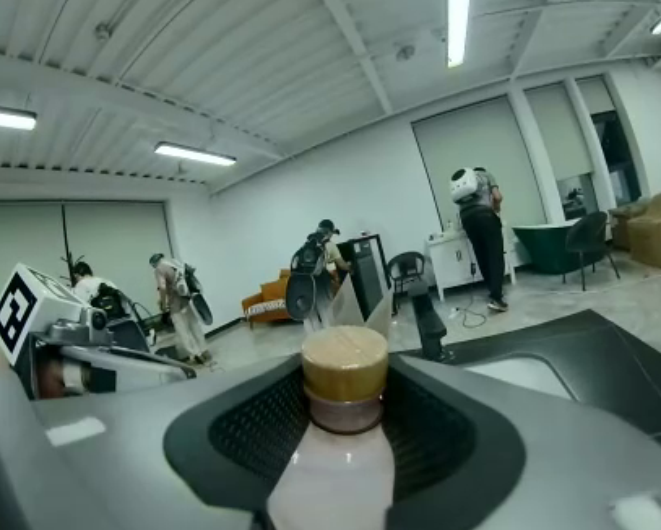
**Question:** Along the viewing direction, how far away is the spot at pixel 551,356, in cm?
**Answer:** 34.9

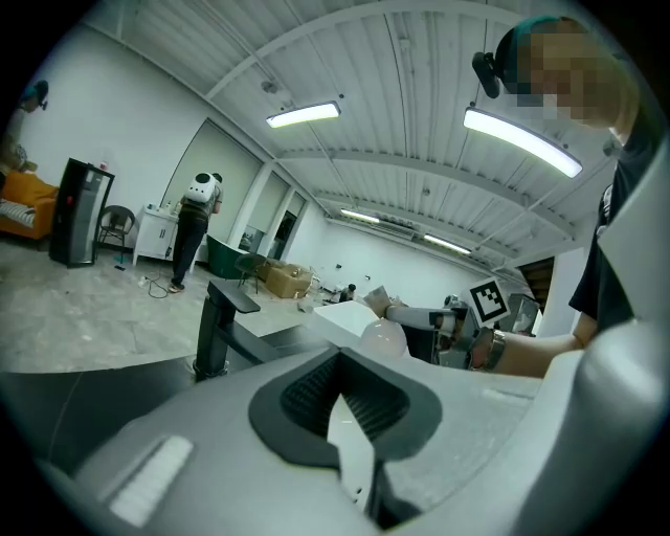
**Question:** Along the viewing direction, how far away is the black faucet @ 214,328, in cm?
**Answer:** 20.2

